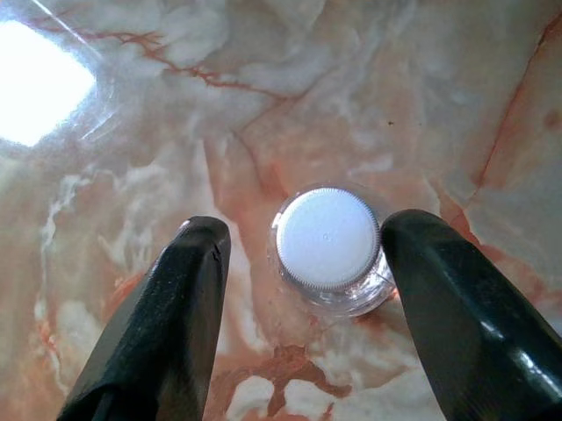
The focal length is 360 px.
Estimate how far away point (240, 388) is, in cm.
21.8
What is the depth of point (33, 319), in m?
0.256
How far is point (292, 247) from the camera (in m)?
0.096
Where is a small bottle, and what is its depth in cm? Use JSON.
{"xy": [327, 253], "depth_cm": 9.4}
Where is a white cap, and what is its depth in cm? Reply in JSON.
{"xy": [327, 236], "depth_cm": 9.5}
